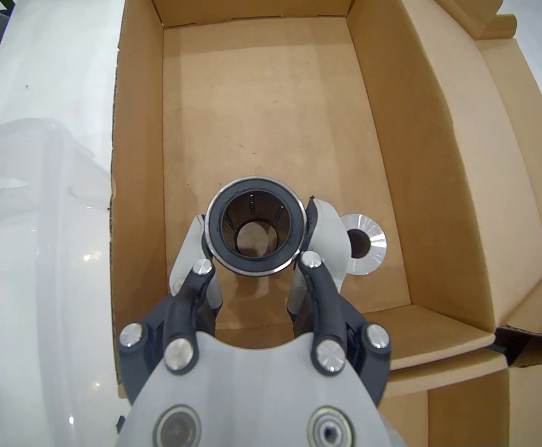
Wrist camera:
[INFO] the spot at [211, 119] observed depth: 0.191 metres
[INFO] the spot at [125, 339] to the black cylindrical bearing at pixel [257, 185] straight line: 0.086 metres
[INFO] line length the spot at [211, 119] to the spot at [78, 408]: 0.282 metres
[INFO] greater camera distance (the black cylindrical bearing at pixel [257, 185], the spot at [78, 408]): the spot at [78, 408]
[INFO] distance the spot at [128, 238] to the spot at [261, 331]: 0.116 metres
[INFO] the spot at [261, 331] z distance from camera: 0.155 metres
